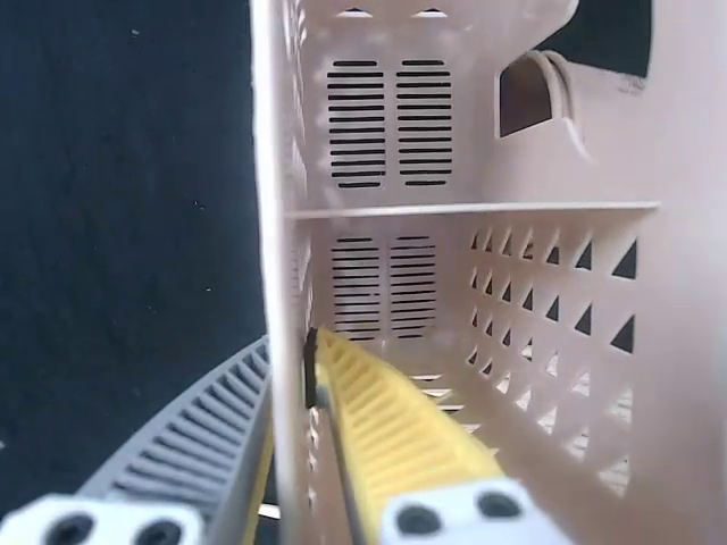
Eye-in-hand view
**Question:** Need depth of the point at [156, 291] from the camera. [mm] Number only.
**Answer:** 243

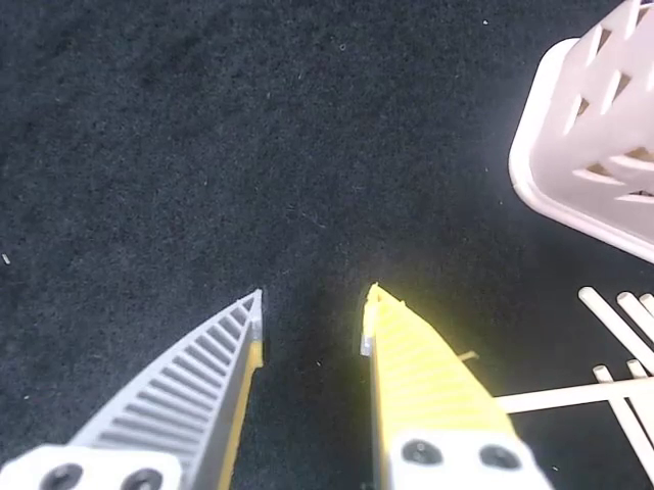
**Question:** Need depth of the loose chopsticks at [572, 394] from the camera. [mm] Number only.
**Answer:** 164

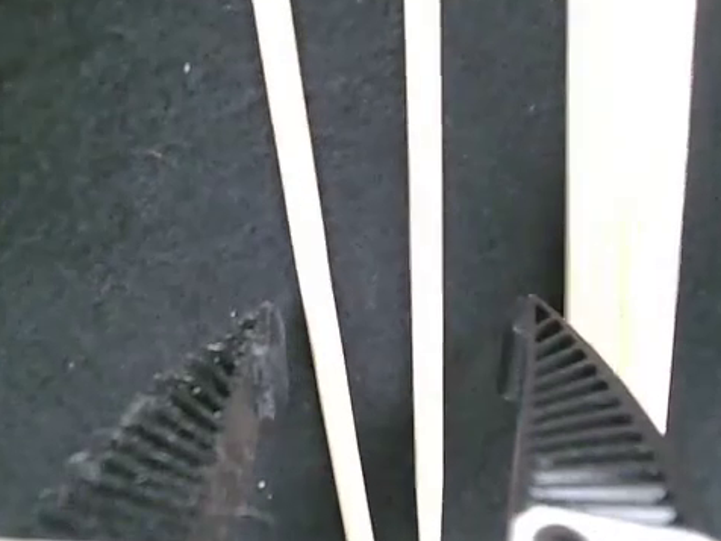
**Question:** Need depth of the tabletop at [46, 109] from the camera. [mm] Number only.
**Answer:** 117

